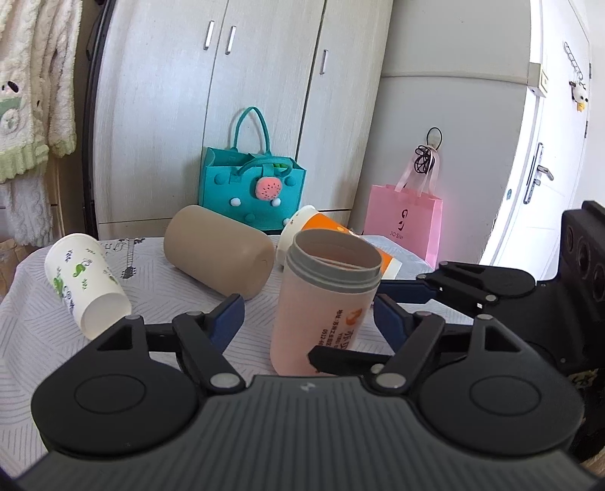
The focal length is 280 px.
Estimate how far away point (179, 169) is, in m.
0.807
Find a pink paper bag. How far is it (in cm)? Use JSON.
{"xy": [406, 215], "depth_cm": 94.8}
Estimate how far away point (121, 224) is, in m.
0.768
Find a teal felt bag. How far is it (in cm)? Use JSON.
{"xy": [253, 190], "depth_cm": 76.1}
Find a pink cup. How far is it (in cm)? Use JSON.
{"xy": [331, 280], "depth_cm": 15.0}
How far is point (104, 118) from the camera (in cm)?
60.6
